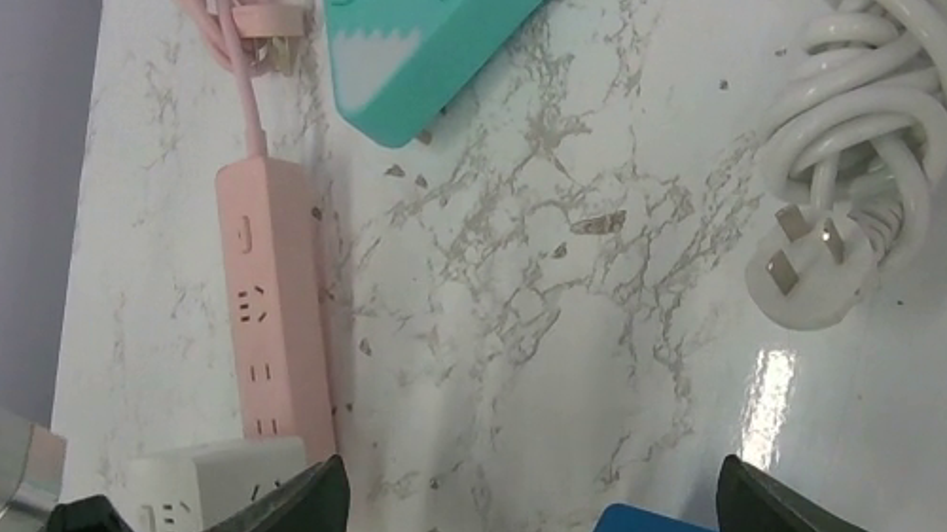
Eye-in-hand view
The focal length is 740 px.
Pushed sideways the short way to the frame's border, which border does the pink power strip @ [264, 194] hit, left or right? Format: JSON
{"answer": "left"}
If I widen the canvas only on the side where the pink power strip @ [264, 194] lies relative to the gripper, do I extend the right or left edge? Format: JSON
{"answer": "left"}
